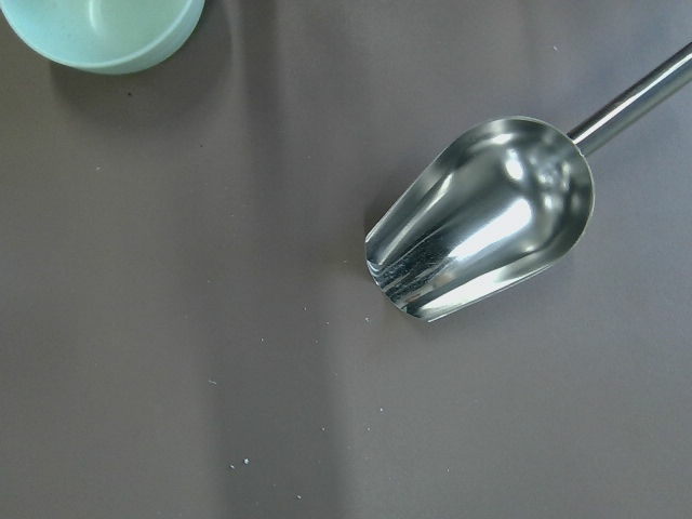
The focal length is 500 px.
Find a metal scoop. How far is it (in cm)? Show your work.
Position in the image: (487, 216)
Opposite edges: (511, 117), (572, 247)
Span in pixels = √((572 − 511)² + (247 − 117)²) = 144 px
True span ≈ 8.6 cm
Depth = focal length × true span / span in pixels = 500 × 8.6 / 144 = 29.9 cm
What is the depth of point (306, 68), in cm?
35.2
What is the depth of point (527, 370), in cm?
34.0
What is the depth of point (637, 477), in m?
0.334
